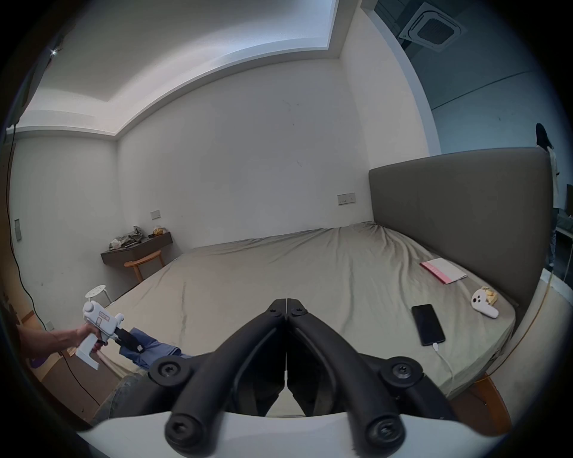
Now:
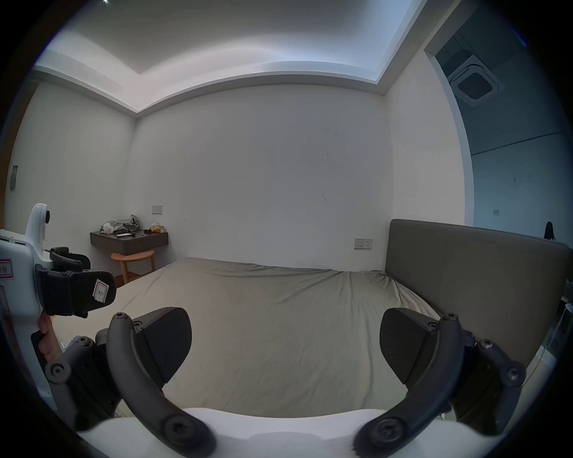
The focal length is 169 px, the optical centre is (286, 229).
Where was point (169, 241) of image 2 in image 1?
[172, 238]
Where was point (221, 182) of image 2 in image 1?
[205, 174]
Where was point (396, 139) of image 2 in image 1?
[357, 95]
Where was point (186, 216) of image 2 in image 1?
[182, 212]
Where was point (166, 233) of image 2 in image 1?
[168, 233]
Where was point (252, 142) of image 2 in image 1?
[224, 132]
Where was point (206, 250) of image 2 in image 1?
[207, 237]
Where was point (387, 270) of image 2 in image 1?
[376, 220]
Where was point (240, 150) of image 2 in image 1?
[215, 141]
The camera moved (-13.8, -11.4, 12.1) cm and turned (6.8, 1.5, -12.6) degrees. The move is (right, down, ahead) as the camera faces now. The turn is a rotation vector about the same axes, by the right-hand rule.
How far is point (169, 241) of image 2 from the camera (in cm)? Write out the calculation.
Match in image 1: (172, 238)
Lens distortion: too large to triangulate
Depth by eye ≈ 160.8 cm
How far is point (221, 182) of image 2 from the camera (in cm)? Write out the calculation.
Match in image 1: (205, 174)
Lens distortion: too large to triangulate
Depth by eye ≈ 149.3 cm
